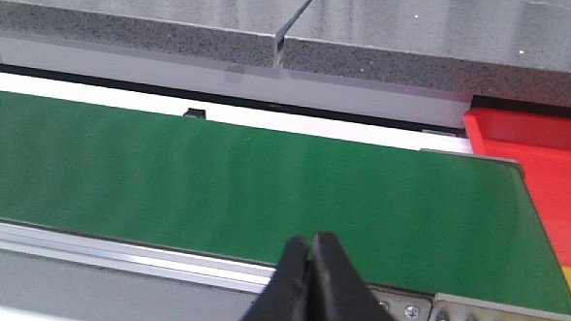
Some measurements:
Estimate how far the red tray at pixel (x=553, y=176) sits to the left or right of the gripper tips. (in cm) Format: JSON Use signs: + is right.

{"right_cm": 24.2}

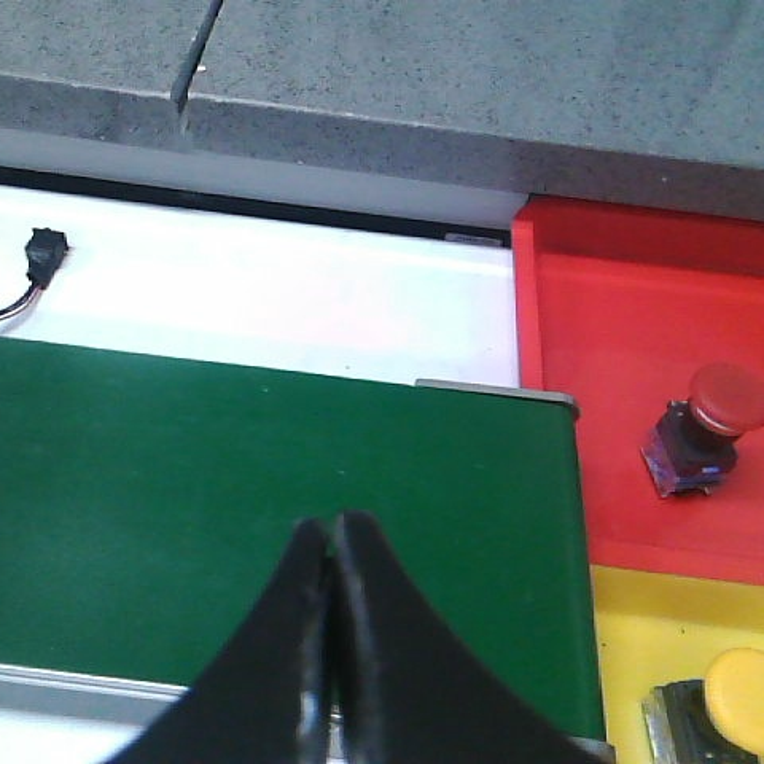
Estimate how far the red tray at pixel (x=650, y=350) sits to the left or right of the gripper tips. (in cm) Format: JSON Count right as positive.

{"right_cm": 19.4}

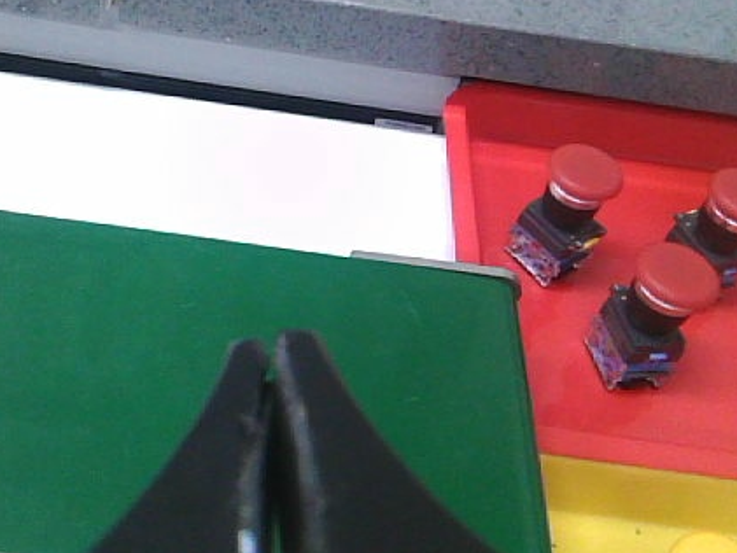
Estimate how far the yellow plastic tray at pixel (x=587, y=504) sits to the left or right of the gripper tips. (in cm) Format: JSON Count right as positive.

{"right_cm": 13.8}

